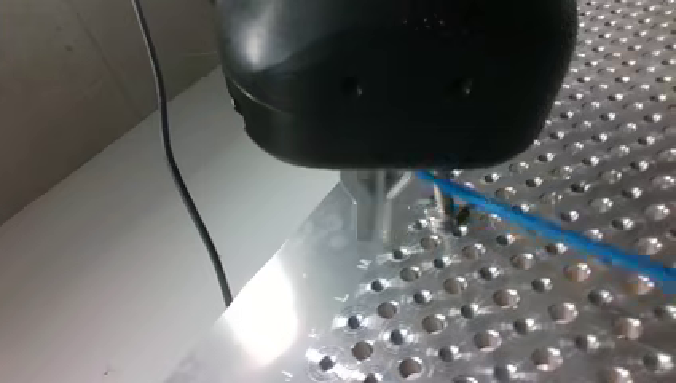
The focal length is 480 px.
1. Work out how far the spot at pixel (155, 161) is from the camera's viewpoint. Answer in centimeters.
The camera is 190.8 cm from the spot at pixel (155, 161).
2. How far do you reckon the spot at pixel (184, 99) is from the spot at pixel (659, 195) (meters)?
~2.384 m
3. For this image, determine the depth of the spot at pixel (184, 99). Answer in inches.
Roughly 92.4 in from the viewpoint.
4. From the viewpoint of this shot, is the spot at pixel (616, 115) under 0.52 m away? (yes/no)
Yes
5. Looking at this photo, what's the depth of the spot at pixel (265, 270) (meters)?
The depth is 0.232 m.
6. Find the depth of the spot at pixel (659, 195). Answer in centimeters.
It's 20.0 cm away.
